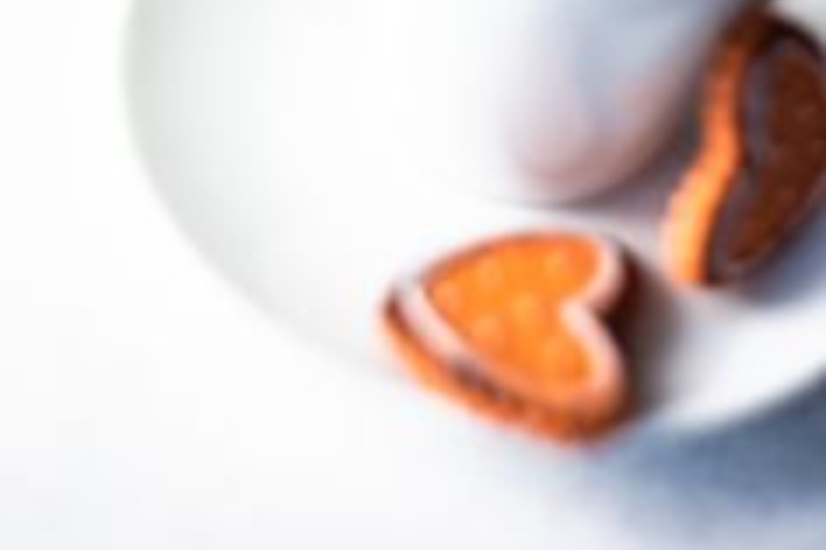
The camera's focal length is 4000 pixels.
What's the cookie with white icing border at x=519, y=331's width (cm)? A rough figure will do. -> 3
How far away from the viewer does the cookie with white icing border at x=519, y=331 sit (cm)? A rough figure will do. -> 58
